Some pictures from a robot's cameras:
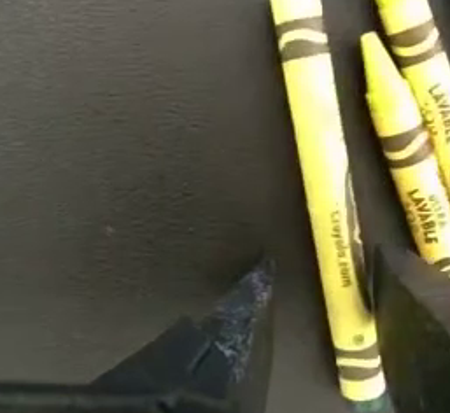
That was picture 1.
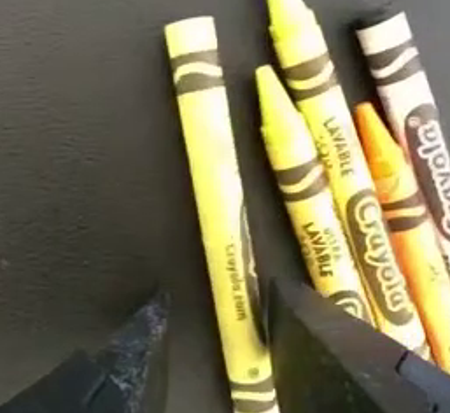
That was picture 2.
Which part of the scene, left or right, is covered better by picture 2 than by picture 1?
right
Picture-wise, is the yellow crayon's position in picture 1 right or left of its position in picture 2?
right
